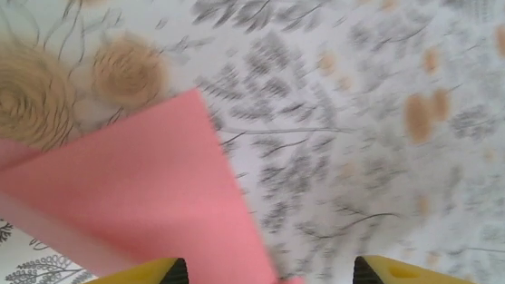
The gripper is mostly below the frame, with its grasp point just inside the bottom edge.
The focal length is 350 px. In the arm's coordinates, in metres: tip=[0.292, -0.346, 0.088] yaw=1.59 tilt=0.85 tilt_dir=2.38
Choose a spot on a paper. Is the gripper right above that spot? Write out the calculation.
Paper: at (143, 190)
Spot straight below the gripper: (167, 240)
Gap right in the picture: about -0.011 m
Gap up in the picture: about 0.021 m
Picture right, in the arm's axes = (cos(yaw), sin(yaw)) = (cos(1.59), sin(1.59)) = (-0.019, 1.000)
Picture up, in the arm's axes = (-sin(yaw), cos(yaw)) = (-1.000, -0.019)
Move = gap right * picture right + gap up * picture up = -0.011 * (-0.019, 1.000) + 0.021 * (-1.000, -0.019) = (-0.021, -0.011) m
Target = tip + move = (0.292, -0.346) + (-0.021, -0.011) = (0.271, -0.357) m
Length of the move = sqrt((-0.021)^2 + (-0.011)^2) = 0.024 m
Lined up (within 0.02 m)? 0.024 >= 0.02, so no
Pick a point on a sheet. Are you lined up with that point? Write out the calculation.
Sheet: at (363, 59)
Spot straight below the gripper: (167, 240)
Gap right in the picture: about 0.136 m
Gap up in the picture: about 0.105 m
Picture right, in the arm's axes = (cos(yaw), sin(yaw)) = (cos(1.59), sin(1.59)) = (-0.019, 1.000)
Picture up, in the arm's axes = (-sin(yaw), cos(yaw)) = (-1.000, -0.019)
Move = gap right * picture right + gap up * picture up = 0.136 * (-0.019, 1.000) + 0.105 * (-1.000, -0.019) = (-0.108, 0.134) m
Target = tip + move = (0.292, -0.346) + (-0.108, 0.134) = (0.184, -0.212) m
Length of the move = sqrt((-0.108)^2 + 0.134^2) = 0.172 m
Lined up (within 0.02 m)? 0.172 >= 0.02, so no
